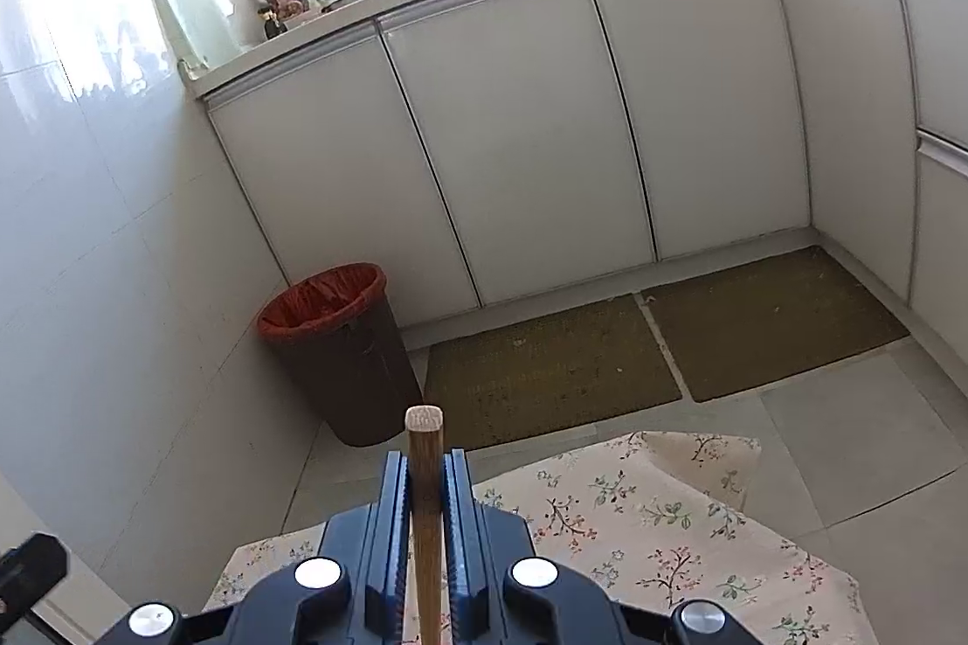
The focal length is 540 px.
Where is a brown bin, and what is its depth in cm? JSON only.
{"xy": [331, 329], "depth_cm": 91.2}
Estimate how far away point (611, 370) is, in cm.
99.2
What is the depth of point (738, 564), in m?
0.347
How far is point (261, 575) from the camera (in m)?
0.511
